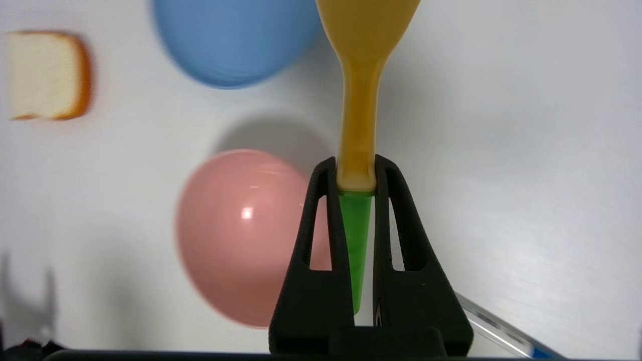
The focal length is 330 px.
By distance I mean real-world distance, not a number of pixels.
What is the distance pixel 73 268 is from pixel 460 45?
557 mm

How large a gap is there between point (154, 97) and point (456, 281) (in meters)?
0.377

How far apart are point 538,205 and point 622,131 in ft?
0.249

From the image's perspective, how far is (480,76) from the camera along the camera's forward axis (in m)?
0.263

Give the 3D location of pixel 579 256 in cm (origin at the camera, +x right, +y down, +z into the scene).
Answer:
(19.7, 5.8, 24.9)

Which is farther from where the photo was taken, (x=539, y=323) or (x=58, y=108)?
(x=58, y=108)

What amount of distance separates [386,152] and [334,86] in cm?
7.9

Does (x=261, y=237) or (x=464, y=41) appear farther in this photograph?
(x=261, y=237)

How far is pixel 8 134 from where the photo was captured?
481 mm

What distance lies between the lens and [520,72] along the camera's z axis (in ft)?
0.829

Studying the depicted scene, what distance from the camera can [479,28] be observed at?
0.260 metres

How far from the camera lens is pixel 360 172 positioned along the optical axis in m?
0.110

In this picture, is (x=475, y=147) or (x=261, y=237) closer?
(x=475, y=147)

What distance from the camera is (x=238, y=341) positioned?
36.7cm

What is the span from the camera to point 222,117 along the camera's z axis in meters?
0.349

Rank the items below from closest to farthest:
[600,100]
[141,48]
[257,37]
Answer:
[600,100] → [257,37] → [141,48]

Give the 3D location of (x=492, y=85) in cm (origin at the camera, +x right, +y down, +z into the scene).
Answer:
(13.6, -7.8, 26.0)

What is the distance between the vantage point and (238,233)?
1.092 ft

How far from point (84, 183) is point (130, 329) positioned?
0.204 m

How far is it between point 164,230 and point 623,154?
0.446 meters

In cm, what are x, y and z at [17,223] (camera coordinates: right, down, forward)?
(-46.6, 6.3, 49.2)

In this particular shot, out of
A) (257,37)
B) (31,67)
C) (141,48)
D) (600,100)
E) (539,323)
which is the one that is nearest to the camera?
(600,100)

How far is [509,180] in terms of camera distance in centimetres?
26.1
